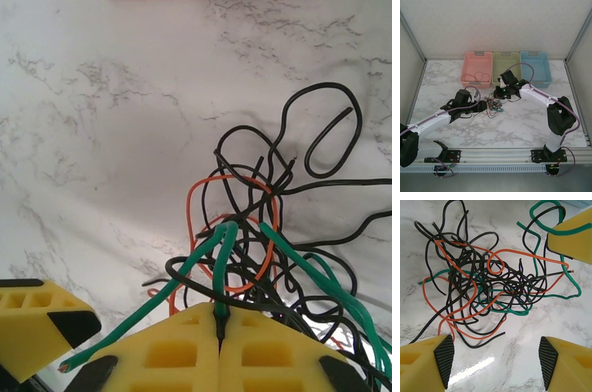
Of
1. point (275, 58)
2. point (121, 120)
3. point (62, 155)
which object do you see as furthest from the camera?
point (62, 155)

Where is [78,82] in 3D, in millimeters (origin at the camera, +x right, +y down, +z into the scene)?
(-112, -108, 316)

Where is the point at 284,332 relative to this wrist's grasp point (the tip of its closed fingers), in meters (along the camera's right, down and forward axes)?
(0.013, -0.005, -0.021)

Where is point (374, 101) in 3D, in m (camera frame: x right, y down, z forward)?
(0.093, -0.050, 0.162)

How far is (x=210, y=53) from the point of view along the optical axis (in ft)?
0.729

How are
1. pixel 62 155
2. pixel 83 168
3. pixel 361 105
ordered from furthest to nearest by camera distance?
1. pixel 62 155
2. pixel 83 168
3. pixel 361 105

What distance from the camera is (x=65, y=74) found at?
1.075 ft

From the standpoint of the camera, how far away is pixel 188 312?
0.273 feet

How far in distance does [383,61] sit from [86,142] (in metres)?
0.256

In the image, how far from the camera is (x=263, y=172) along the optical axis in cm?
20.5

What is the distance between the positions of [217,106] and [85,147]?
155 mm

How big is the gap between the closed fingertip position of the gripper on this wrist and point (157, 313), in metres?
0.197

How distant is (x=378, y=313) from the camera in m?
0.168

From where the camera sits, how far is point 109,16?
28.2cm

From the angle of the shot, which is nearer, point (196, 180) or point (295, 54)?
point (295, 54)

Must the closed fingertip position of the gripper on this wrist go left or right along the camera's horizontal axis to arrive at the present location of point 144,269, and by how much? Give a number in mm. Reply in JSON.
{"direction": "left", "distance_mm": 50}

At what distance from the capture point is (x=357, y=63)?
0.543 feet

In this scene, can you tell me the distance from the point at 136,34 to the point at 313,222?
0.665ft

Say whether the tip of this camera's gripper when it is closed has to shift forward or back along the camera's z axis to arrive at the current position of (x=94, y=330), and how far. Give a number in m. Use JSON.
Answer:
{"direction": "forward", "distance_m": 0.081}

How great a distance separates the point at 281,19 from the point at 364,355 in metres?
0.198

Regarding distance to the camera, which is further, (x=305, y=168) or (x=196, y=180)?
(x=196, y=180)

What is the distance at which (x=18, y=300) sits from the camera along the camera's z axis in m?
0.173

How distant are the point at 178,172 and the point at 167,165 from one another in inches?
0.50

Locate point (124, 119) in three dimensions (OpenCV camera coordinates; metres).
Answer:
(-0.061, -0.065, 0.280)

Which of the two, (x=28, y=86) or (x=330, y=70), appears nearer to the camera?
(x=330, y=70)

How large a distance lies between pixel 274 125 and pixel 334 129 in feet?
0.119

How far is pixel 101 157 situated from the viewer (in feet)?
0.996
